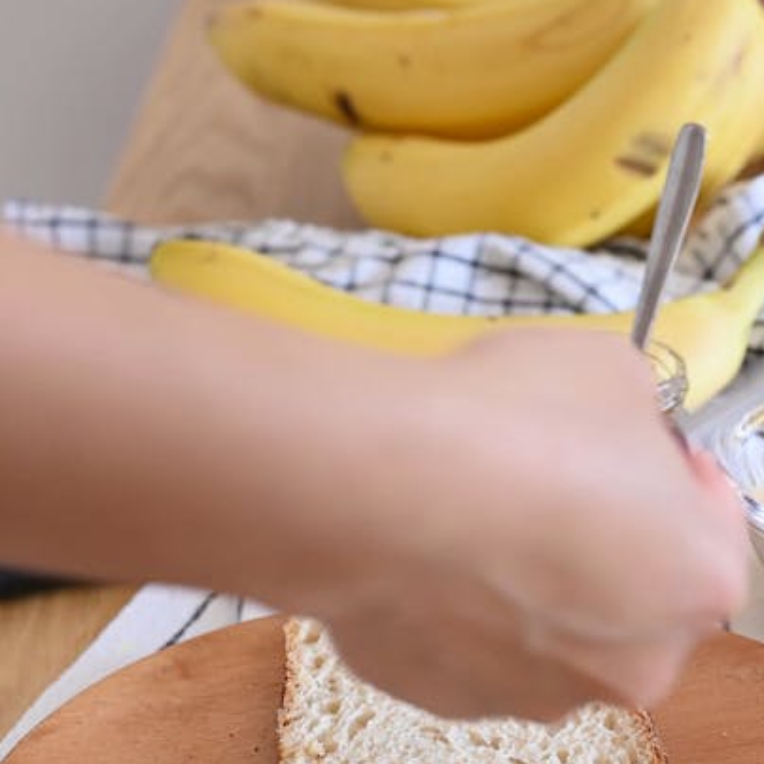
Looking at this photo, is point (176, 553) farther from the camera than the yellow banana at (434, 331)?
nope
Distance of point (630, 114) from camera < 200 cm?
yep
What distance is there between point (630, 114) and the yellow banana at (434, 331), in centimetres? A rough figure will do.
13 cm
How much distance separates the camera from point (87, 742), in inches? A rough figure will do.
28 in
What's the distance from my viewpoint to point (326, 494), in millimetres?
485 mm
